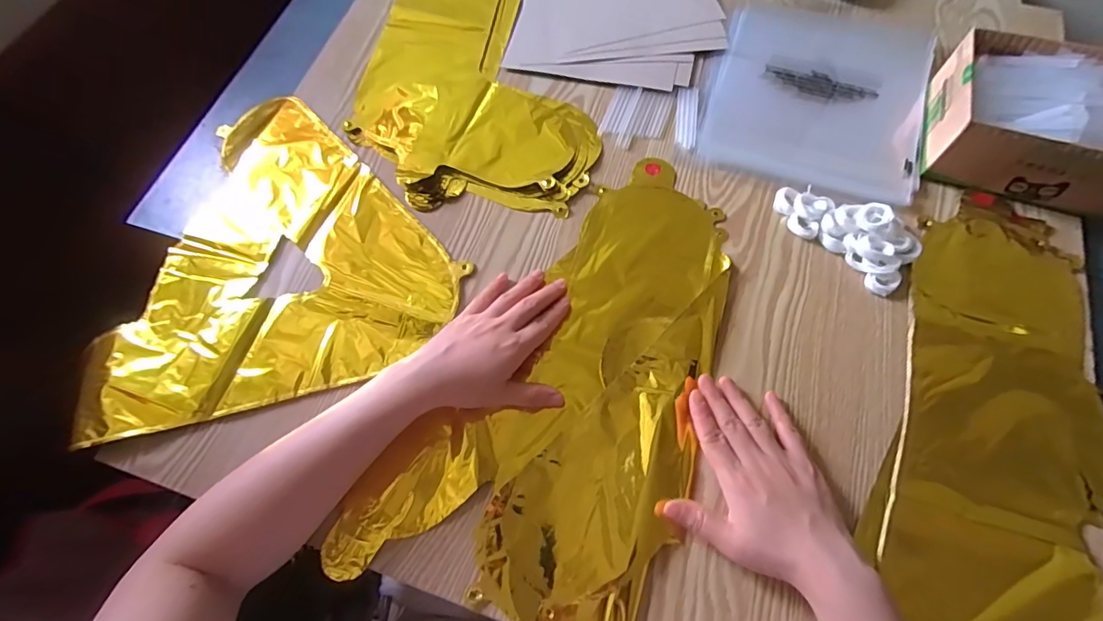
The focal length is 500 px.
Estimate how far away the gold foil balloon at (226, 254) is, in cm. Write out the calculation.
Opposite edges: (357, 155), (72, 447)
Real size ≈ 39.1 cm
Size in pixels = √((357 − 72)² + (447 − 155)²) = 408 px
Distance from the camera = focal length × real size ÷ size in pixels = 500 × 39.1 ÷ 408 = 47.9 cm
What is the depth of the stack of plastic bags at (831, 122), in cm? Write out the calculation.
Opposite edges: (716, 73), (923, 121)
Real size ≈ 22.2 cm
Size in pixels = √((923 − 716)² + (121 − 73)²) = 212 px
Distance from the camera = focal length × real size ÷ size in pixels = 500 × 22.2 ÷ 212 = 52.4 cm
